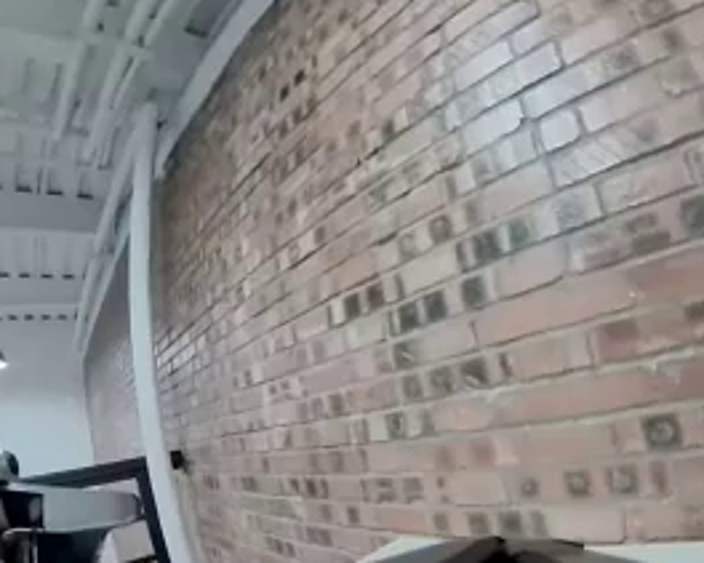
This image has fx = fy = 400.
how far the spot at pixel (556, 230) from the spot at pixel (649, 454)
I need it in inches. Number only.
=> 12.6
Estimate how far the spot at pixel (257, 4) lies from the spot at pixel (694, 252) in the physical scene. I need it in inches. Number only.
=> 65.4
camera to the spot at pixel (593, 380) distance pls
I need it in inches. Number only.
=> 16.9
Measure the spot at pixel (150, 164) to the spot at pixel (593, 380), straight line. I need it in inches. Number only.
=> 80.2
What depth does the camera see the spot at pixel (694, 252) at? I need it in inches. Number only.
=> 13.6
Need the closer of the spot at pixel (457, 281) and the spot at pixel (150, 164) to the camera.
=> spot at pixel (457, 281)
